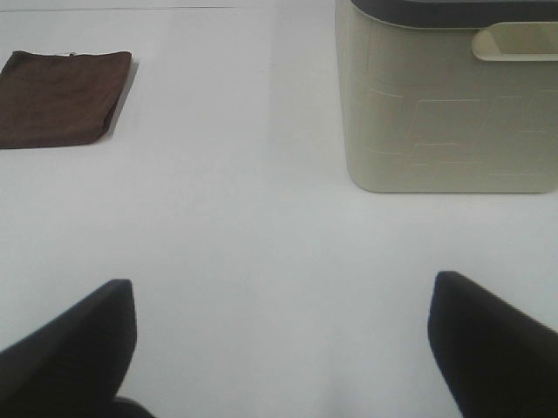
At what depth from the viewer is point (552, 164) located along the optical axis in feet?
1.236

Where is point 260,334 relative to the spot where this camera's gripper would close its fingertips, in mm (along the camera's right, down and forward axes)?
(-16, 84, 236)

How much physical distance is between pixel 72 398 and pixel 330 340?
0.949 feet

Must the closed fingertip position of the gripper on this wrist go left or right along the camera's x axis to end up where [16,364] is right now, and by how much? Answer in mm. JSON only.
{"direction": "left", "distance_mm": 46}

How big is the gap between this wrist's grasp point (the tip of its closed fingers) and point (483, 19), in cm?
21.7

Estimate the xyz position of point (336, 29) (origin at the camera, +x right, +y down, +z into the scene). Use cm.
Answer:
(8.2, -23.8, 63.3)

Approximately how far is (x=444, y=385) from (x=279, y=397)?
0.402 ft

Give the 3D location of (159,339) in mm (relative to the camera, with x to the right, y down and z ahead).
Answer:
(-97, 118, 356)

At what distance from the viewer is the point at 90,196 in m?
0.452

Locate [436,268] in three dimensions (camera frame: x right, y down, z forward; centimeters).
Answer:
(14.0, 6.6, 39.0)

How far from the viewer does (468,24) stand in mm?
252

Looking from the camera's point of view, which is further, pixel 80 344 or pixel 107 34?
pixel 107 34

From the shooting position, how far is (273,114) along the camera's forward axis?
53.0 centimetres

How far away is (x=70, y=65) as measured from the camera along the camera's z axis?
581 millimetres

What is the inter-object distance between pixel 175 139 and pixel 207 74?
12.7cm

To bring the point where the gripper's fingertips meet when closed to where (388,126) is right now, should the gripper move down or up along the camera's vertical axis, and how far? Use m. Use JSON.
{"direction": "up", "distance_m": 0.085}

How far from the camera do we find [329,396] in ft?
1.067

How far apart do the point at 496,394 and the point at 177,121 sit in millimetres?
482

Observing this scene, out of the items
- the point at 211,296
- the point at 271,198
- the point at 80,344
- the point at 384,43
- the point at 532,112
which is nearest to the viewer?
the point at 80,344

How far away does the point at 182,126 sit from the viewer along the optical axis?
518 mm

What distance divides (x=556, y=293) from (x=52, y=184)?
48.9 cm

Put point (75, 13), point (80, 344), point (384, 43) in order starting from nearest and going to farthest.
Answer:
point (80, 344), point (384, 43), point (75, 13)

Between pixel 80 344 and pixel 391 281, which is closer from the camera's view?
pixel 80 344

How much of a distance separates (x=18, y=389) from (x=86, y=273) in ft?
1.162

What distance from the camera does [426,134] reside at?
1.148 feet

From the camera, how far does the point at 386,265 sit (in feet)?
1.294

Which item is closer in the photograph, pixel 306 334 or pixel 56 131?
pixel 306 334
